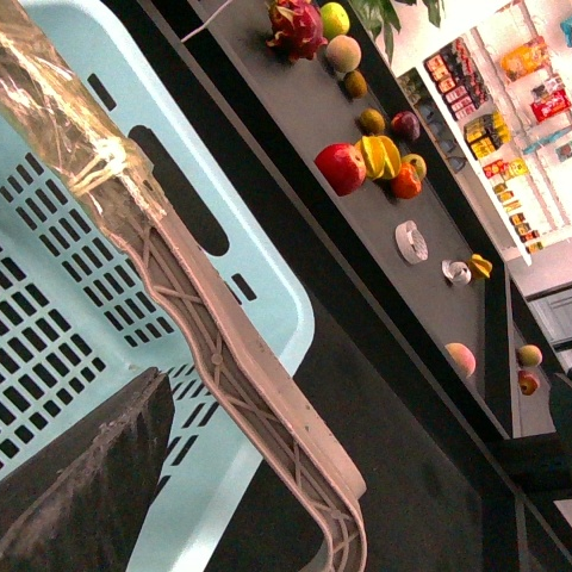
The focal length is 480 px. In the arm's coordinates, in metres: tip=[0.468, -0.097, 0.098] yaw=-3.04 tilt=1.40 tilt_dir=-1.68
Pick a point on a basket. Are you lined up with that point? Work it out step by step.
Basket: at (47, 322)
Going straight down, the gripper lands at: (236, 430)
Error right in the image ≈ 0.023 m (as if seen from straight overhead; perspective puts the point's pixel left of the landing spot)
Error up in the image ≈ 0.200 m
Image right, in the arm's axes = (cos(yaw), sin(yaw)) = (cos(-3.04), sin(-3.04)) = (-0.995, -0.101)
Image up, in the arm's axes = (-sin(yaw), cos(yaw)) = (0.101, -0.995)
Move = error right × image right + error up × image up = 0.023 × (-0.995, -0.101) + 0.200 × (0.101, -0.995) = (-0.003, -0.201) m
Goal = tip + move = (0.468, -0.097) + (-0.003, -0.201) = (0.465, -0.298) m
Distance to move = √((-0.003)² + (-0.201)²) = 0.201 m
Lined up (within 0.02 m)? 0.201 ≥ 0.02, so no
